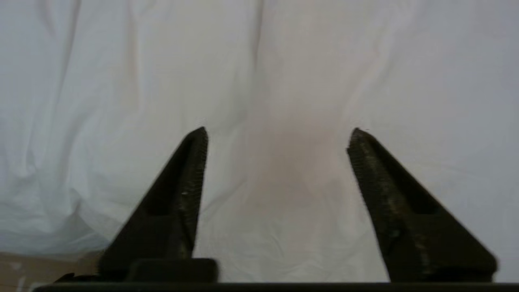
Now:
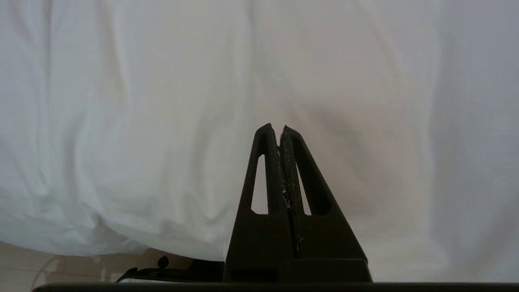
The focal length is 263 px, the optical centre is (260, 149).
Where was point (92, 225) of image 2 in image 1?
[69, 212]
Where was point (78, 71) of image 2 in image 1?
[94, 68]
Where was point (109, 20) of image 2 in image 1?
[132, 31]
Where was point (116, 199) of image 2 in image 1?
[105, 188]
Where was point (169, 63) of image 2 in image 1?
[181, 77]
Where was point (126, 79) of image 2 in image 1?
[140, 84]
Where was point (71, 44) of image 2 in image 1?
[92, 44]
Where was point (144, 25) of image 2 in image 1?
[164, 43]
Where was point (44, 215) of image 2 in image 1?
[14, 198]
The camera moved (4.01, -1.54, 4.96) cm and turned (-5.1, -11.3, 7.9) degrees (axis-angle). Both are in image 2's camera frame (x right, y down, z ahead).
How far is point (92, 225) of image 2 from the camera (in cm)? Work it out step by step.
Same point in image 1: (69, 212)
Lens distortion: small
Corrected for the turn = (69, 212) rotated by (5.1, 11.3, -7.9) degrees = (149, 201)
Disparity in x = 149 − 92 = 57 px
Pixels from centre = 149 − 260 = -111 px
Depth = (focal length × move right − pixels from centre × move ahead) / disparity = (263 × 4.01 − (-111) × 4.96) / 57 = (1054.63 − (-550.56)) / 57 = 1605.19 / 57 = 28.2 cm
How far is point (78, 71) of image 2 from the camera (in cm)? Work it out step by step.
Same point in image 1: (94, 68)
Lens distortion: small
Corrected for the turn = (94, 68) rotated by (5.1, 11.3, -7.9) degrees = (146, 70)
Disparity in x = 146 − 78 = 68 px
Pixels from centre = 146 − 260 = -114 px
Depth = (focal length × move right − pixels from centre × move ahead) / disparity = (263 × 4.01 − (-114) × 4.96) / 68 = (1054.63 − (-565.44)) / 68 = 1620.07 / 68 = 23.8 cm
